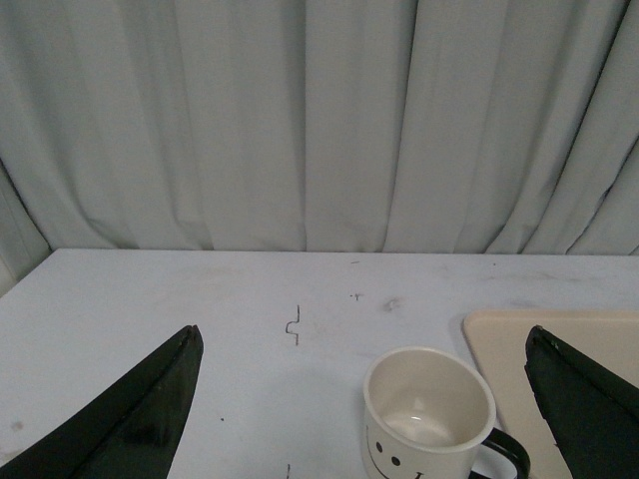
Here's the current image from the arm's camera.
<question>Determine the left-right offset of the mug @ [430, 417] from the fingertips. I need it in centimeters.</question>
<answer>Right by 9.6 cm.</answer>
<question>vertical distance from gripper axis to the mug @ [430, 417] (gripper frame), in centimeters?</question>
<answer>Down by 25.7 cm.</answer>
<question>How far in front of the tool tip does the mug @ [430, 417] sit along the gripper's pointing direction, ignoring sideways offset, in centimeters?</question>
<answer>16.4 cm.</answer>
